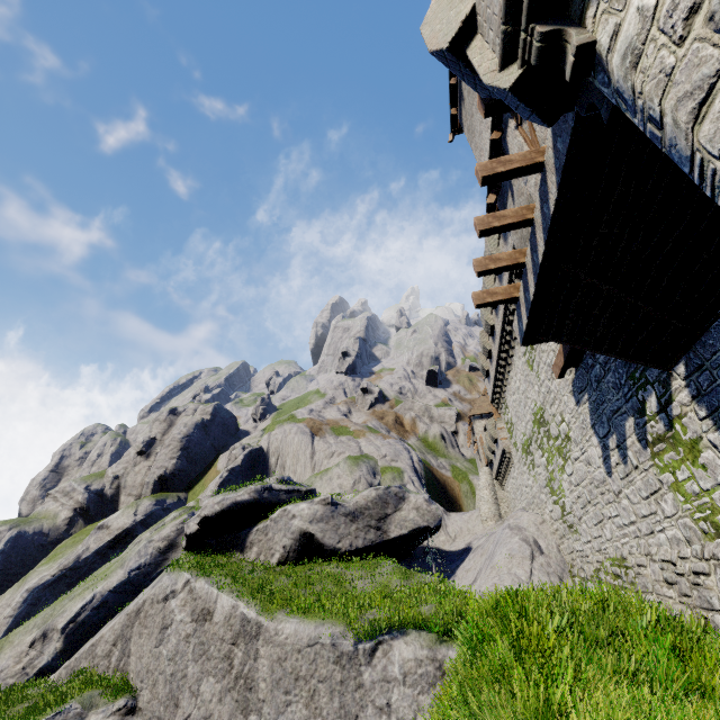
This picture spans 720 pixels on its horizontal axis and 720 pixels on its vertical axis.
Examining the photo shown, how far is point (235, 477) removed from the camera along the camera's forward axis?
1907 inches

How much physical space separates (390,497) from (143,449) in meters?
52.9

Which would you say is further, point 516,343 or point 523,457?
point 523,457

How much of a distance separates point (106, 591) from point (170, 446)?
3414 centimetres

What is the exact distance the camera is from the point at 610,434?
12.2 metres

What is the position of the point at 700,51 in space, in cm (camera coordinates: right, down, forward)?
(229, -207, 242)

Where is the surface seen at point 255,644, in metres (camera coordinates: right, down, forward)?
(-4.95, 13.51, 17.12)

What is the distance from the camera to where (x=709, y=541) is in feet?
27.6

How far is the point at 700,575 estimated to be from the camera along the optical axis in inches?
336

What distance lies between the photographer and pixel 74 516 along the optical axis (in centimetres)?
5416

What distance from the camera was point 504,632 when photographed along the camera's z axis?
23.4ft

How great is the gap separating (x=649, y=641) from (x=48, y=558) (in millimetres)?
62215

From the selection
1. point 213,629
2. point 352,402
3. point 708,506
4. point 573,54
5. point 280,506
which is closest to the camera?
point 573,54

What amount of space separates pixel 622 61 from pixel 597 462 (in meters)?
14.0

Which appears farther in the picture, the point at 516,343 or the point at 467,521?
the point at 467,521

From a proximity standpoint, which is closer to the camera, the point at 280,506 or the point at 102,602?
the point at 280,506

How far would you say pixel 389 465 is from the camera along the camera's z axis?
4650 cm

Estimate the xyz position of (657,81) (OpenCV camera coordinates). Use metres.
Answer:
(2.33, -2.18, 2.82)

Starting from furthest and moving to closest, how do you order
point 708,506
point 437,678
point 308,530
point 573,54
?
1. point 308,530
2. point 437,678
3. point 708,506
4. point 573,54

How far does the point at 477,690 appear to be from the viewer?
5750 millimetres

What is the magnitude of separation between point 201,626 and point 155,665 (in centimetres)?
332

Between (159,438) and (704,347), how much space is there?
245 ft

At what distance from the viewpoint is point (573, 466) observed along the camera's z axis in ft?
53.0
